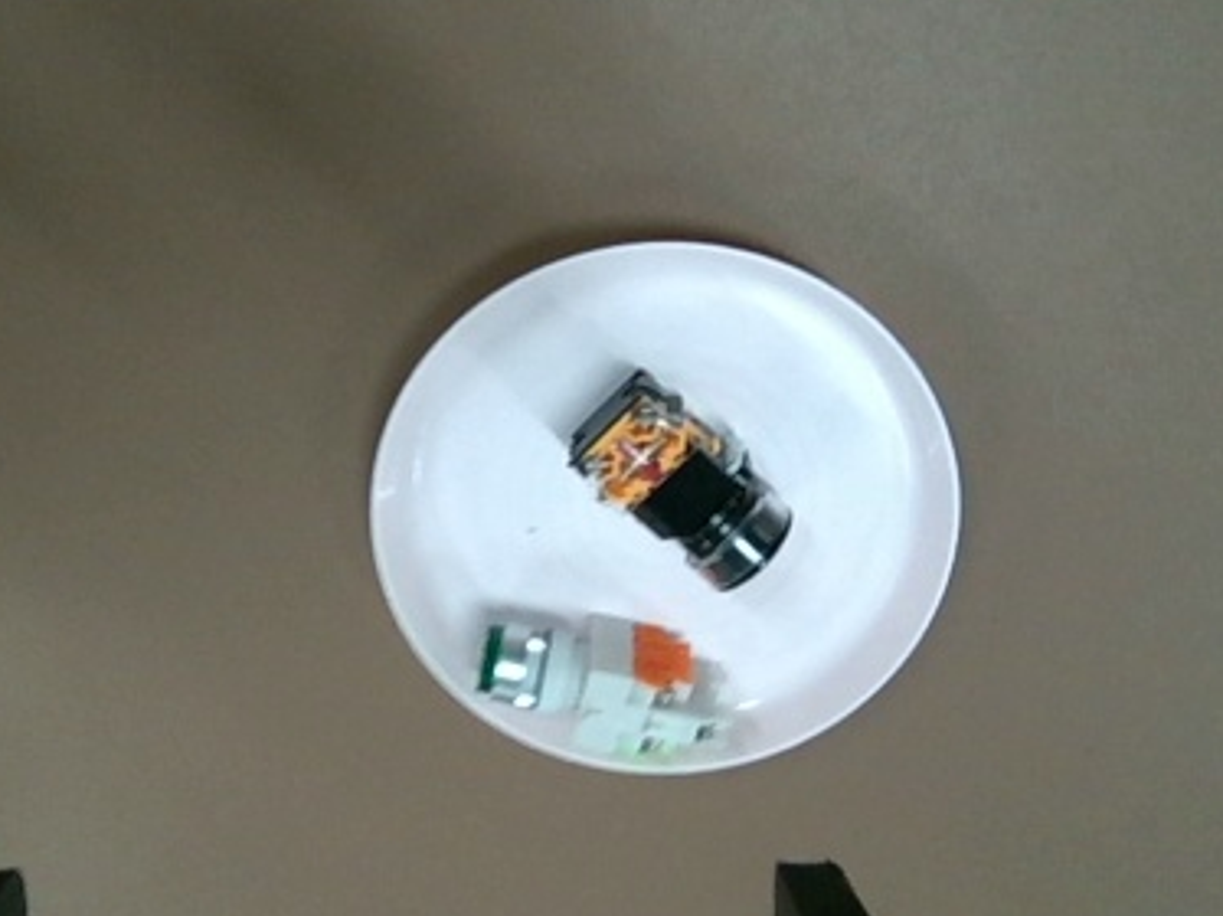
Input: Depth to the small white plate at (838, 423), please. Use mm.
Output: 397 mm
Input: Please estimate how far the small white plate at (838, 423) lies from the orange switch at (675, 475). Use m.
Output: 0.059 m
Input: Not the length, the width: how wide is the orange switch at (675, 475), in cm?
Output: 3.6 cm
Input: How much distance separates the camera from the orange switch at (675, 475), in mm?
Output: 380 mm
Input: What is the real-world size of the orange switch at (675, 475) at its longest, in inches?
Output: 2.7 in
